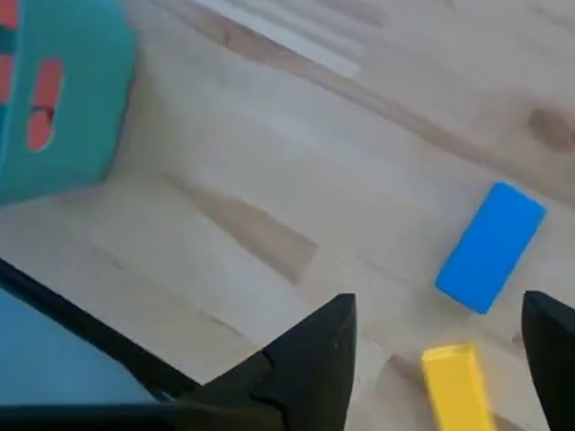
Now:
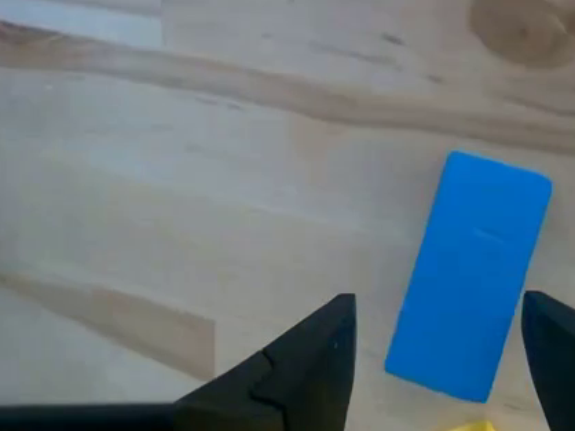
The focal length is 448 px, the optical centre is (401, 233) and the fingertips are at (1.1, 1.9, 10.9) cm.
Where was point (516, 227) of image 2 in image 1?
[523, 228]
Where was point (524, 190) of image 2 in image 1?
[532, 211]
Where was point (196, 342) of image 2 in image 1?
[298, 256]
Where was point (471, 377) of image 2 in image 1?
[480, 299]
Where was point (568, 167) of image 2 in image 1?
[556, 206]
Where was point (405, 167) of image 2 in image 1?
[467, 181]
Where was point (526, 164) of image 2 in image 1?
[536, 198]
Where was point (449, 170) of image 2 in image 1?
[494, 191]
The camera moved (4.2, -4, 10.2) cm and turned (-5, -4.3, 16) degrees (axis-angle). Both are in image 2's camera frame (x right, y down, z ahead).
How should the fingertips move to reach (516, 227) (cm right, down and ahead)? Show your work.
Match in image 1: (523, 228)
Lens distortion: small
Without the rotation = (523, 228) rotated by (5, 4.3, -16) degrees = (549, 149)
Parallax in y = 149 - 227 = -78 px
Pixels from centre = 149 - 233 = -84 px
Depth = (focal length * move down - pixels from centre * move ahead) / parallax = (448 * (-4) - (-84) * 10.2) / (-78) = (-1792 - (-856.8)) / (-78) = -935.2 / (-78) = 12.0 cm
Right of the camera = (x - centre x) * depth / focal length = (516 - 401) * 12.0 / 448 = 3.1 cm
Down from the camera = (y - centre y) * depth / focal length = (227 - 233) * 12.0 / 448 = -0.2 cm
Offset = (right, down, depth) - fingertips = (3.1, -0.2, 12.0) - (1.1, 1.9, 10.9) = (2.0, -2.1, 1.1) cm
Between the fingers? no
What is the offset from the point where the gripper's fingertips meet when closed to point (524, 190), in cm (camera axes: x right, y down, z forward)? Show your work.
Match in image 1: (532, 211)
Lens distortion: small
Without the rotation = (532, 211) rotated by (5, 4.3, -16) degrees = (554, 130)
Parallax in y = 130 - 190 = -60 px
Pixels from centre = 130 - 233 = -103 px
Depth = (focal length * move down - pixels from centre * move ahead) / parallax = (448 * (-4) - (-103) * 10.2) / (-60) = (-1792 - (-1050.6)) / (-60) = -741.4 / (-60) = 12.4 cm
Right of the camera = (x - centre x) * depth / focal length = (524 - 401) * 12.4 / 448 = 3.4 cm
Down from the camera = (y - centre y) * depth / focal length = (190 - 233) * 12.4 / 448 = -1.2 cm
Offset = (right, down, depth) - fingertips = (3.4, -1.2, 12.4) - (1.1, 1.9, 10.9) = (2.3, -3.1, 1.5) cm
Between the fingers? no
